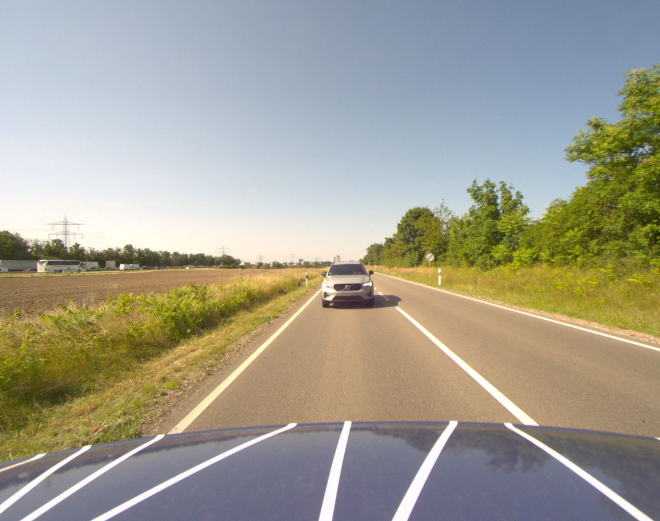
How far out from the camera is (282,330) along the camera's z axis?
807 centimetres

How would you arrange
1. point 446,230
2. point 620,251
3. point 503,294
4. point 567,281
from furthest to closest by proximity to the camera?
point 446,230 > point 503,294 > point 567,281 > point 620,251

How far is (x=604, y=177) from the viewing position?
12.6 meters

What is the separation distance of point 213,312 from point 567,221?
579 inches

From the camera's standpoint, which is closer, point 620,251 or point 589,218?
point 620,251

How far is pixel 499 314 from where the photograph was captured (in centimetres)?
911

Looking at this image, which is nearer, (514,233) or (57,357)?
(57,357)

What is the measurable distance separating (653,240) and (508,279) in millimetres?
6681

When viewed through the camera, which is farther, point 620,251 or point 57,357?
point 620,251

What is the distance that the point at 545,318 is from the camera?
857 centimetres

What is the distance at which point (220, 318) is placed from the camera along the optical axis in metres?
10.2

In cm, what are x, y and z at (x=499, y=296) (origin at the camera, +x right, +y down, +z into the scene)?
(715, 153, 1260)

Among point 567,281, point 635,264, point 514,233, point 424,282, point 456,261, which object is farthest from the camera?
point 456,261

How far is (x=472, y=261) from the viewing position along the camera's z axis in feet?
79.9

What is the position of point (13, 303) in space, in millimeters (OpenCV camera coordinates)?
(-14770, 2050, 15630)

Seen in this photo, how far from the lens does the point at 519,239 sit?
16751 mm

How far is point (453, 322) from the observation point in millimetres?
8231

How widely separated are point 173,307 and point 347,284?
5.13m

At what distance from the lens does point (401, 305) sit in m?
11.8

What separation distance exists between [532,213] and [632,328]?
41.8 feet

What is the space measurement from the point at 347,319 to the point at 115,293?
1823 cm

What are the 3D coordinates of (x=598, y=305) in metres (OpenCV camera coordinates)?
(8.28, 1.37, 9.07)

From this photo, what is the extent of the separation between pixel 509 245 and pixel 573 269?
5557 mm
